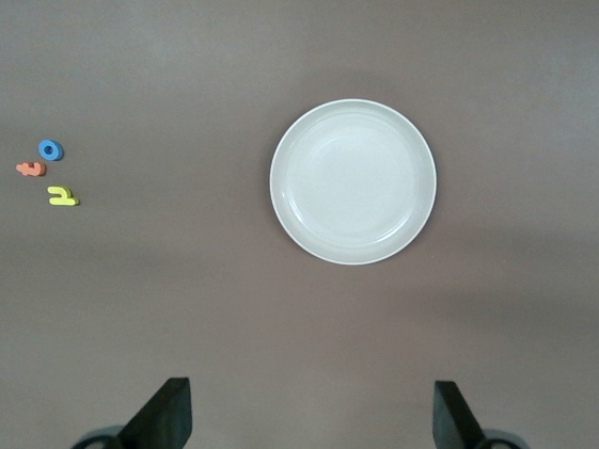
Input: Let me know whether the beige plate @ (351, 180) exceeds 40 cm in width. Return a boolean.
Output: false
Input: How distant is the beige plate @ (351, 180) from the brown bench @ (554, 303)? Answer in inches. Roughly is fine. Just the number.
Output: 12
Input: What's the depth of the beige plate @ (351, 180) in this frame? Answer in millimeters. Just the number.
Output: 512
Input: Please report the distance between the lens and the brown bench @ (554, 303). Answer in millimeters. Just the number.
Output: 547
